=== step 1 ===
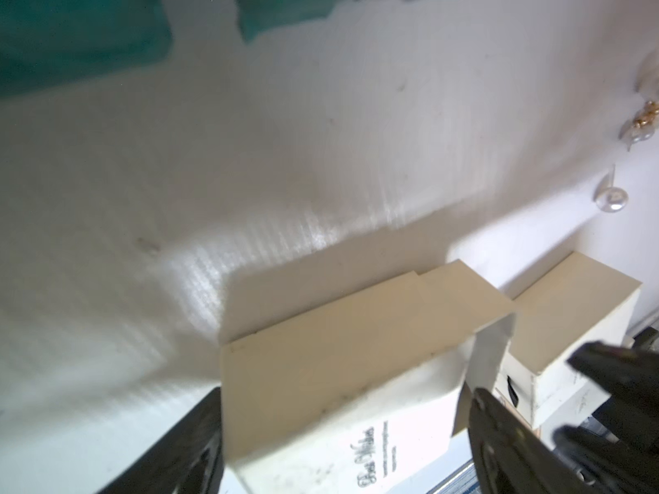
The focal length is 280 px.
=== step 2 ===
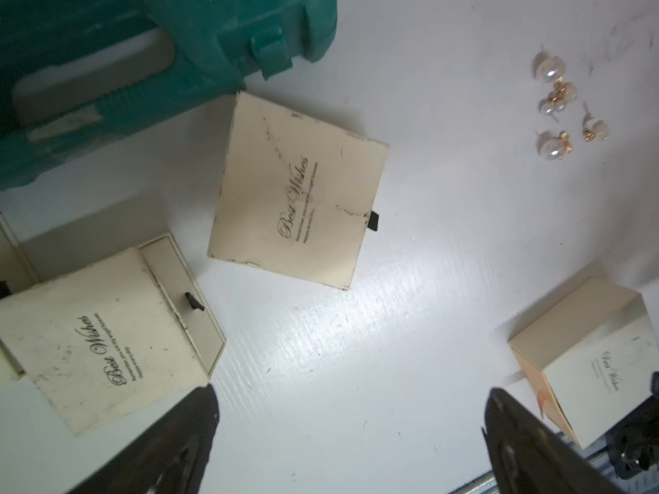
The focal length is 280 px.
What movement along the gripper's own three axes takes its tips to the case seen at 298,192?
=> 1.0in left, 1.8in up and 2.9in forward in the hand's frame.
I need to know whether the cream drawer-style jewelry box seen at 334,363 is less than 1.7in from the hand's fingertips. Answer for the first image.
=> yes
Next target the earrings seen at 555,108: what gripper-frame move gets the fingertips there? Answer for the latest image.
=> Roughly 5.4in right, 3.2in up and 5.4in forward.
